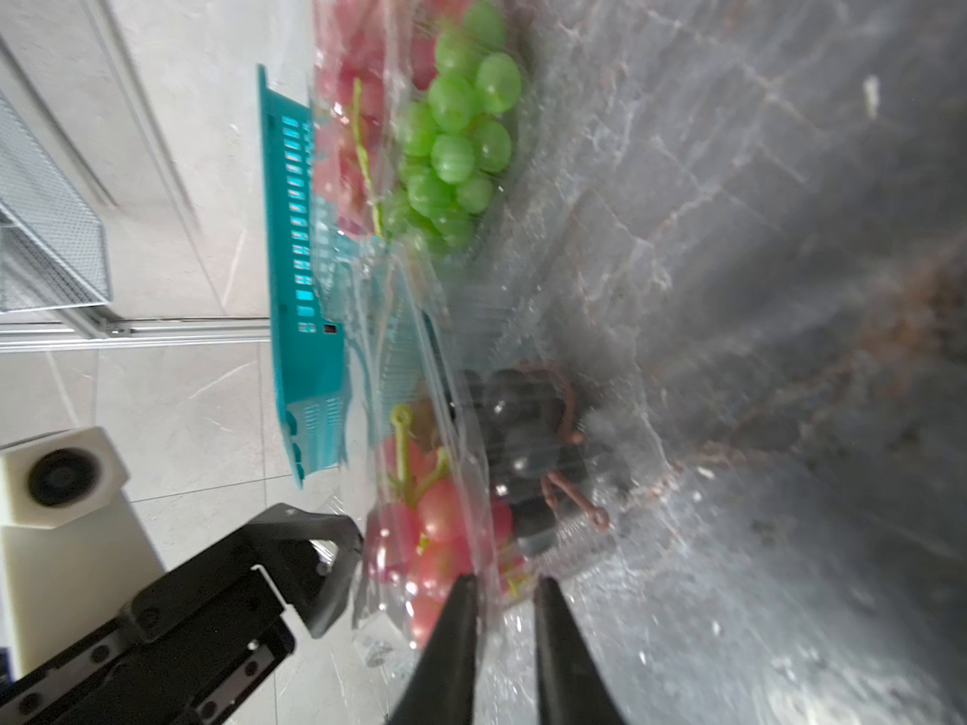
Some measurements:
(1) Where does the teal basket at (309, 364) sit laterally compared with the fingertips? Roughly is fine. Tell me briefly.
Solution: Something like 13 cm left.
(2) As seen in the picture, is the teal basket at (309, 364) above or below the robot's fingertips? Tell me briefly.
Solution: The teal basket at (309, 364) appears above the robot's fingertips in the picture.
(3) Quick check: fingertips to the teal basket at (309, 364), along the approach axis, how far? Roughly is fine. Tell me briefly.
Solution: Still 16 cm.
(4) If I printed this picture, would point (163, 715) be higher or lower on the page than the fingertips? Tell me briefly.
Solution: In the picture, point (163, 715) appears lower than the fingertips.
